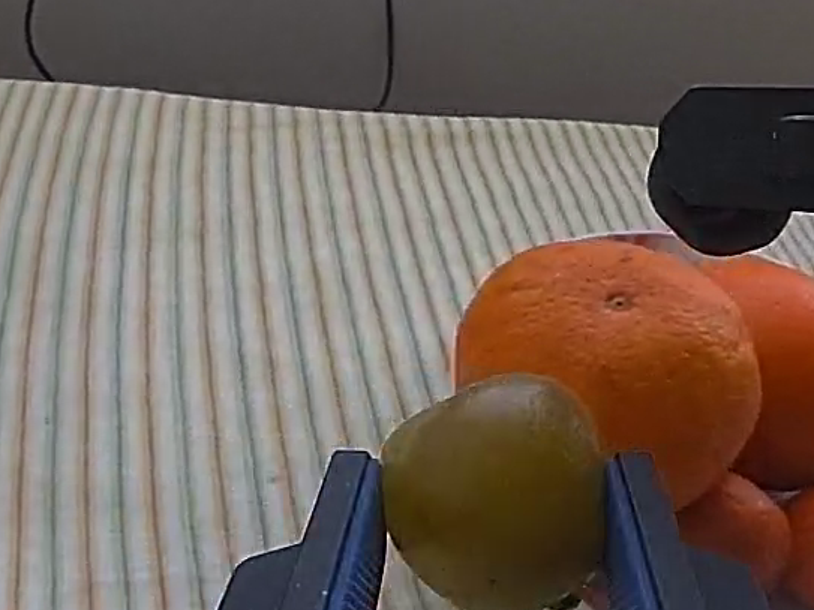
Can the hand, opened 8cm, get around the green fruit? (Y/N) Y.
